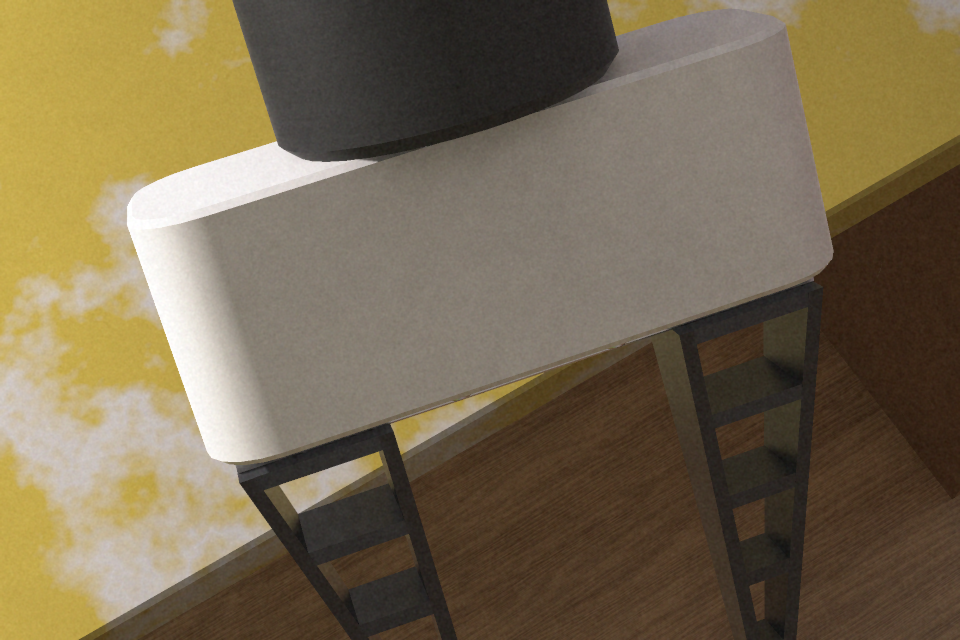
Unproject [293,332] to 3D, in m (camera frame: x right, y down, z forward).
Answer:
(-0.036, 0.002, 0.311)

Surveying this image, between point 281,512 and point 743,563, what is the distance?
106mm

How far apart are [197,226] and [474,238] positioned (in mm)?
53

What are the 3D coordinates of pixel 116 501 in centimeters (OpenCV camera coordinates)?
(-13.0, 6.5, 57.4)

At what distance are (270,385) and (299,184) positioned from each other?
4.0 centimetres

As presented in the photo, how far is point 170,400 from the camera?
0.590m

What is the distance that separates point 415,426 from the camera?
0.587 metres

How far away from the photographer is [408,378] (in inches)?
12.54

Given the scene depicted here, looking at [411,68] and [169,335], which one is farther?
[169,335]

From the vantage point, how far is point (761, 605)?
4.885 ft

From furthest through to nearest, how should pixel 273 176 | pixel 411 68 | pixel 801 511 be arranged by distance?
pixel 801 511 → pixel 273 176 → pixel 411 68

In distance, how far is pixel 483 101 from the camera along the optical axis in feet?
0.969

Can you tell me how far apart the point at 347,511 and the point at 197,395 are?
52mm

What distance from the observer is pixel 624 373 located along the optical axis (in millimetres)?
1586

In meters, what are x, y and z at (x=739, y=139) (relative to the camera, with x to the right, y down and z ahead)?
(0.052, -0.036, 0.320)

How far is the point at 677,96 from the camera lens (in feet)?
1.033

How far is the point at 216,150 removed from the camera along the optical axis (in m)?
0.635

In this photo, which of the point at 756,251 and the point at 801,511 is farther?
the point at 801,511

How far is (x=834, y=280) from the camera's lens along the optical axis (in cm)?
152.5

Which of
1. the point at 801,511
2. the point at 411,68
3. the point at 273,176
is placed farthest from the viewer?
the point at 801,511

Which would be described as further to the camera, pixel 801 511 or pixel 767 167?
pixel 801 511

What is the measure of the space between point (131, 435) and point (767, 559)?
0.951 feet
